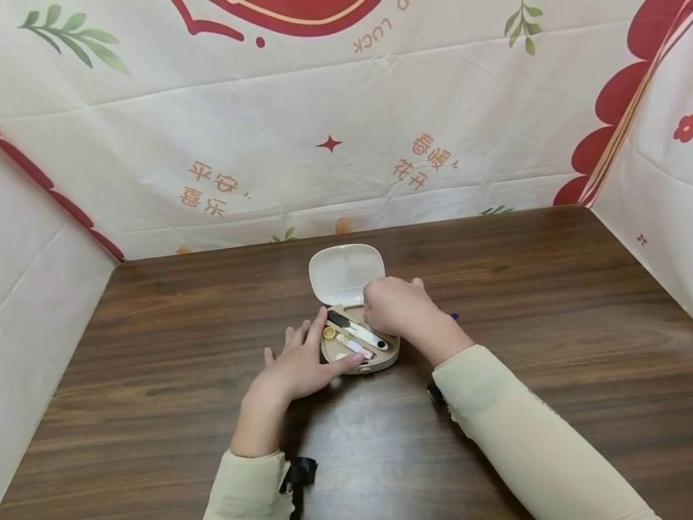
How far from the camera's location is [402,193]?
2.171 ft

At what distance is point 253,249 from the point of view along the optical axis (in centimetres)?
72.9

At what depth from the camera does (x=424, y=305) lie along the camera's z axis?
0.41 m

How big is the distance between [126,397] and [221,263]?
30.3 centimetres

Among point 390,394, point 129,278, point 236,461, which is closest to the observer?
point 236,461

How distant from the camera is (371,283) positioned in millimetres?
461

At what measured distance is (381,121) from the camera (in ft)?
1.80

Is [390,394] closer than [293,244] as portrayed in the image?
Yes

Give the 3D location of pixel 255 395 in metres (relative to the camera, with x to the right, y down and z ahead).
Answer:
(-0.104, 0.172, 0.395)

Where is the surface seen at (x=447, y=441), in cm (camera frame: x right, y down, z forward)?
(13.0, 25.9, 44.0)

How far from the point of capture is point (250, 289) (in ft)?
2.13

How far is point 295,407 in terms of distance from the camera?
0.50 metres

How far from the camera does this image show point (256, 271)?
0.68m

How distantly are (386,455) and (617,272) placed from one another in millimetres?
506

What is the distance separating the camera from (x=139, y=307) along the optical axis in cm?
64.3

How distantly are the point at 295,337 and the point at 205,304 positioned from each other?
0.22 metres

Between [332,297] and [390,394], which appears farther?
[332,297]

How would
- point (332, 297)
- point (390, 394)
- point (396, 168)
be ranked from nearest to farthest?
point (390, 394), point (332, 297), point (396, 168)

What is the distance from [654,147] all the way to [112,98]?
30.11 inches

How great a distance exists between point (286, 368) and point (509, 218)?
1.836 ft

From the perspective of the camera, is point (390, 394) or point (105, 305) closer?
point (390, 394)

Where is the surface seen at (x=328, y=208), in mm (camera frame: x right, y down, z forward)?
(-36, -112, 677)

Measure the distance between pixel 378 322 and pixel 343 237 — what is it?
332 mm
